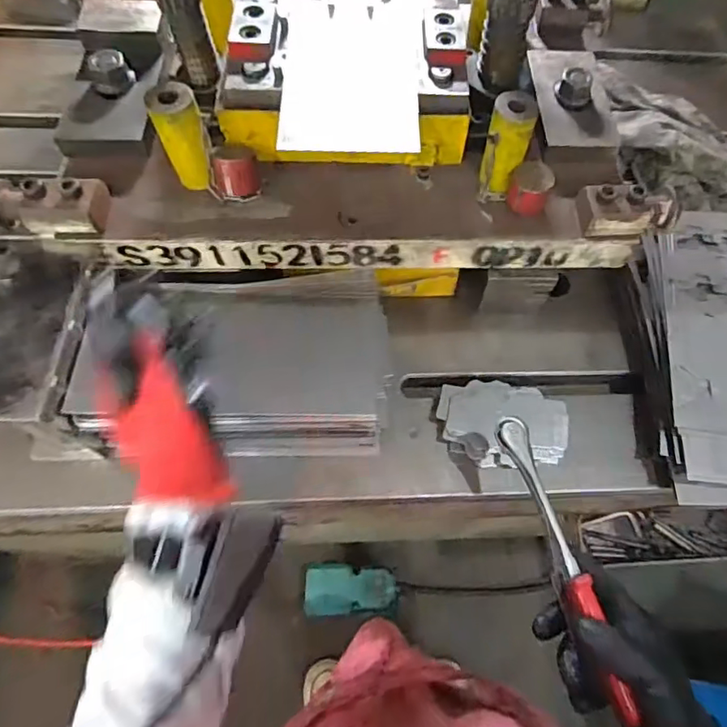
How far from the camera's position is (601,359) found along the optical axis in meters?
0.605

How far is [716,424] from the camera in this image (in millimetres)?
513

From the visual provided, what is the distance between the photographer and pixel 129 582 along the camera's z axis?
14.63 inches

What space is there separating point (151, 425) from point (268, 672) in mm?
1123

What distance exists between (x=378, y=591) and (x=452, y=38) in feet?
3.680

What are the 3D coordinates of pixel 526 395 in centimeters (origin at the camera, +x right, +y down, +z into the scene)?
(17.3, 3.1, 56.2)

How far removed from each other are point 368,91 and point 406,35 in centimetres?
8.0

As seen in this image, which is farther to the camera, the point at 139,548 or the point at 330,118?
the point at 330,118

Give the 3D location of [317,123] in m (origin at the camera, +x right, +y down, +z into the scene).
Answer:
(-0.037, -0.210, 0.468)

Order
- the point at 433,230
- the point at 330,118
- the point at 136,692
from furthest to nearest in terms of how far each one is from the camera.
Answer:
the point at 433,230 > the point at 330,118 > the point at 136,692

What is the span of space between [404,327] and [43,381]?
13.40 inches

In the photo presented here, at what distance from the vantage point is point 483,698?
537 millimetres

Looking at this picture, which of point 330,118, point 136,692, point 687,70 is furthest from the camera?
point 687,70

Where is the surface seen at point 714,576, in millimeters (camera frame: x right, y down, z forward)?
(974, 581, 1465)

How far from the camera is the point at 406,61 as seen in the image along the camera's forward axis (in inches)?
19.53

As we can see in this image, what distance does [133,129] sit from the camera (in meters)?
0.544

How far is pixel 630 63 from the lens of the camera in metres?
0.829

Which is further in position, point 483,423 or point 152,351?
point 483,423

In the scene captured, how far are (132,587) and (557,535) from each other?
11.25 inches

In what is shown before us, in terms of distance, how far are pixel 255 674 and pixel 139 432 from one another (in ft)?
3.643

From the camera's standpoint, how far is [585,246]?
525 millimetres

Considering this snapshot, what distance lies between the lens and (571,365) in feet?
1.959
